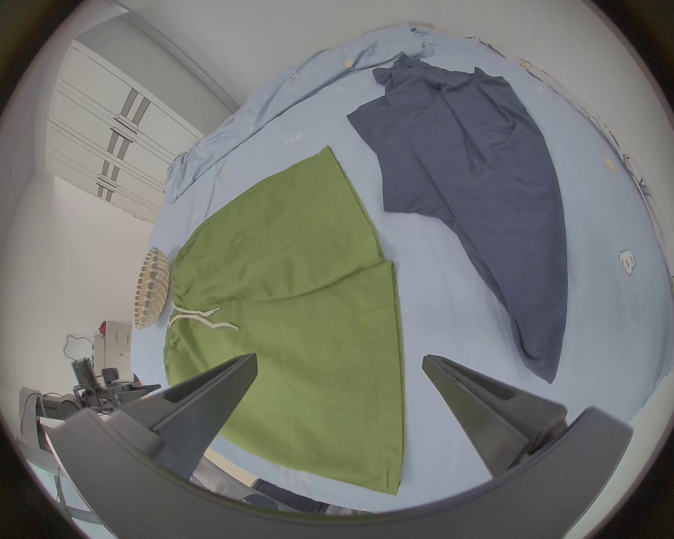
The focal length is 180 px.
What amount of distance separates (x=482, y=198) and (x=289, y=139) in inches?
16.67

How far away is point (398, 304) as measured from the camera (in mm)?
178

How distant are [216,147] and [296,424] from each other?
900mm

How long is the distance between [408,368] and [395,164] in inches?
9.90

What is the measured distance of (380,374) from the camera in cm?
16.3

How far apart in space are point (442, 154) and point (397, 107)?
15.3 centimetres

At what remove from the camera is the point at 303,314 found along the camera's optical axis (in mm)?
211

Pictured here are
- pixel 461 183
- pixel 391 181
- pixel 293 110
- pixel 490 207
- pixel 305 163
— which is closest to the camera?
pixel 490 207

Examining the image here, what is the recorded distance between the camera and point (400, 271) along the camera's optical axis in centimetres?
18.8

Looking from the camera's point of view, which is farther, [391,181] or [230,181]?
[230,181]

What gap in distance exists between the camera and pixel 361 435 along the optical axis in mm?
150

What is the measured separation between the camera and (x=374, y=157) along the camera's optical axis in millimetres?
252

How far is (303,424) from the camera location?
0.175 meters

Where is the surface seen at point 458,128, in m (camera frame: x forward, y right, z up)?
(0.197, 0.182, 0.211)

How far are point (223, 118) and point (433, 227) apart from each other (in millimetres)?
1723

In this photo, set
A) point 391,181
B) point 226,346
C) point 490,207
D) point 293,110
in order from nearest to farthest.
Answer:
1. point 490,207
2. point 391,181
3. point 226,346
4. point 293,110

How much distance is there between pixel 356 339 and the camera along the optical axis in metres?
0.182

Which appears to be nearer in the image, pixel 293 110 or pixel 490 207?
pixel 490 207

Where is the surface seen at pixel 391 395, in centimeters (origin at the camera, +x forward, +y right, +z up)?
(15.4, 5.4, -12.3)

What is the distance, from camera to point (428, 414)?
0.446 ft

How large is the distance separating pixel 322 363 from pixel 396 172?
0.256 meters

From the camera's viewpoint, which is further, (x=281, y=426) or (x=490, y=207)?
(x=281, y=426)

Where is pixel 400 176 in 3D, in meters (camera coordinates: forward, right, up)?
(0.216, 0.083, 0.122)
